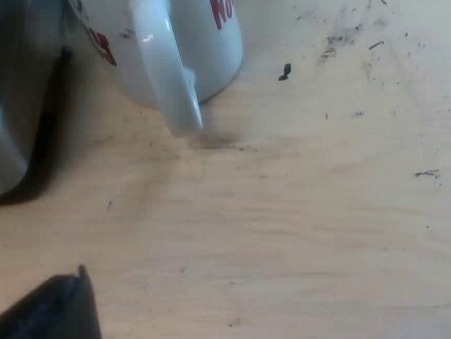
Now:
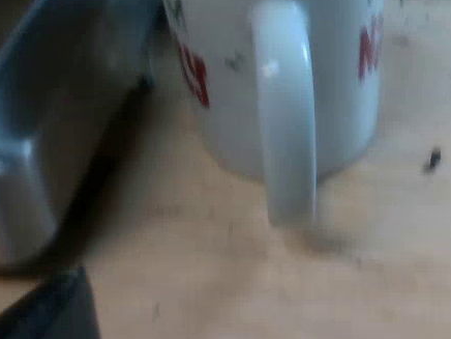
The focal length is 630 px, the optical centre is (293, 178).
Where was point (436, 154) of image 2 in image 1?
[287, 68]
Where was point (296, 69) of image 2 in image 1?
[164, 38]
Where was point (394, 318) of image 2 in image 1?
[267, 183]
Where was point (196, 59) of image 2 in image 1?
[99, 35]
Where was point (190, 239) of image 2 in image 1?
[125, 159]
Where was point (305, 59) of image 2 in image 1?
[169, 30]
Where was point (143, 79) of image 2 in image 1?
[64, 50]
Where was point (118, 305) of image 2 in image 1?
[84, 210]
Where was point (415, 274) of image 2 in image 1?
[278, 152]
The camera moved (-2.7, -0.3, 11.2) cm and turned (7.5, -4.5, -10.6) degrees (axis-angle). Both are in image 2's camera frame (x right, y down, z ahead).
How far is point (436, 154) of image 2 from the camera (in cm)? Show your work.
In image 1: (287, 68)
Lens distortion: small
With the camera's turn undone = (287, 68) rotated by (-7.5, 4.5, 10.6) degrees = (349, 156)
Parallax in x = 349 - 436 = -87 px
Pixels from centre = 349 - 293 = 56 px
Depth = (focal length * move right - pixels from centre * move ahead) / parallax = (630 * (-2.7) - 56 * 11.2) / (-87) = (-1701 - 627.2) / (-87) = -2328.2 / (-87) = 26.8 cm
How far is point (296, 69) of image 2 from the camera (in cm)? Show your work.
In image 1: (164, 38)
Lens distortion: small
With the camera's turn undone = (164, 38) rotated by (-7.5, 4.5, 10.6) degrees = (236, 107)
Parallax in x = 236 - 296 = -60 px
Pixels from centre = 236 - 293 = -57 px
Depth = (focal length * move right - pixels from centre * move ahead) / parallax = (630 * (-2.7) - (-57) * 11.2) / (-60) = (-1701 - (-638.4)) / (-60) = -1062.6 / (-60) = 17.7 cm
